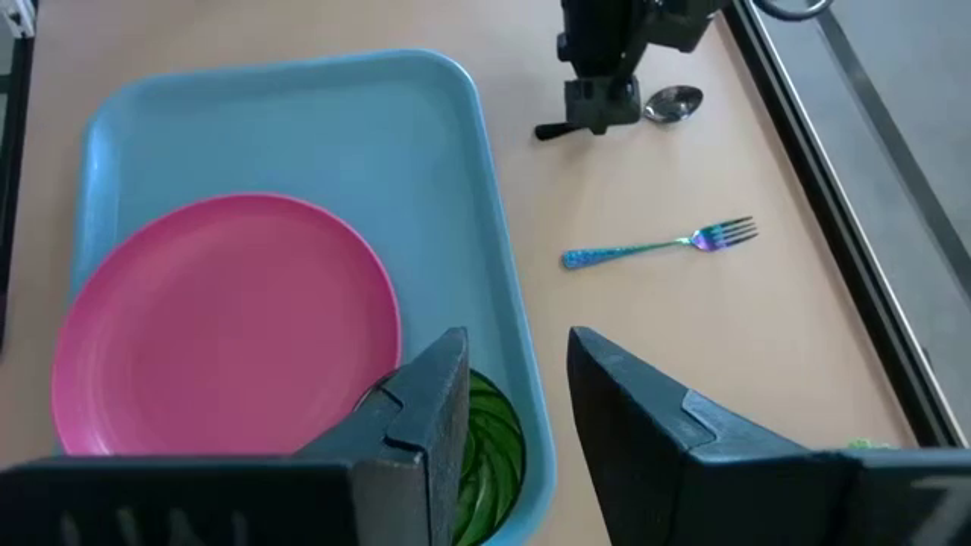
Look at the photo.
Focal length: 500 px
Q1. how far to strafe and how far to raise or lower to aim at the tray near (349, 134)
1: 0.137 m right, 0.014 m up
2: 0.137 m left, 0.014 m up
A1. 2

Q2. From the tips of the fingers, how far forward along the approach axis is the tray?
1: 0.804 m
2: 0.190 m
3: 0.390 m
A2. 3

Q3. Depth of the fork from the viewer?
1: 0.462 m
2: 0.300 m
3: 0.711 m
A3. 1

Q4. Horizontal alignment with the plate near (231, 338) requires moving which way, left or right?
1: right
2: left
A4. 2

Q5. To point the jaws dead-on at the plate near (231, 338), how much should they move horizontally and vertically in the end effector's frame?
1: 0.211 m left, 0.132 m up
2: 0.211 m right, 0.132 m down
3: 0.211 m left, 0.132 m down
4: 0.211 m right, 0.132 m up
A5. 3

